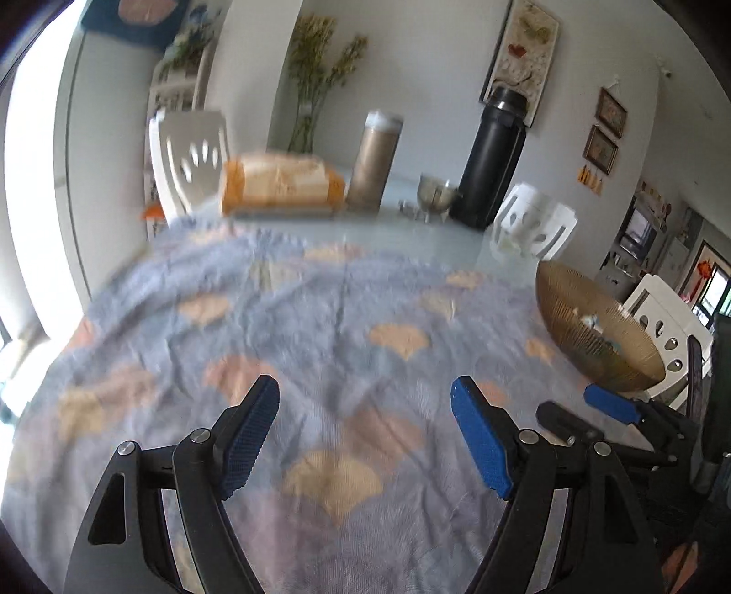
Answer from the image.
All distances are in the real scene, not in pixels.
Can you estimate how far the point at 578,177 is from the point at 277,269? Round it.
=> 148 centimeters.
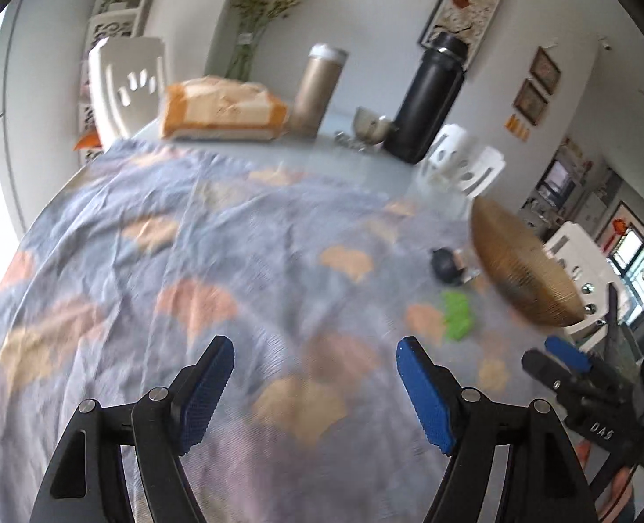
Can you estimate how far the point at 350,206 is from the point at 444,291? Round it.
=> 15 centimeters.
